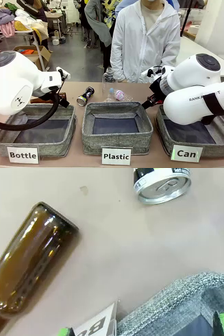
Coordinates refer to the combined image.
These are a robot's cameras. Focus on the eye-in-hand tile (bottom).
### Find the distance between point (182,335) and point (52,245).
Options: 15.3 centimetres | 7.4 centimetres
15.3 centimetres

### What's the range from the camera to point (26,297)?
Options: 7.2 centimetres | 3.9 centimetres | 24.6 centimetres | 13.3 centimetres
24.6 centimetres

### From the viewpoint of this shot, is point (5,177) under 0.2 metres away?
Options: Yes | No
No

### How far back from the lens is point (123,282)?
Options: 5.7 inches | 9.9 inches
9.9 inches

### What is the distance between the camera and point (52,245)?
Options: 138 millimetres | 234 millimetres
234 millimetres

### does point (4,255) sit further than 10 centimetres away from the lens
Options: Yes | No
Yes

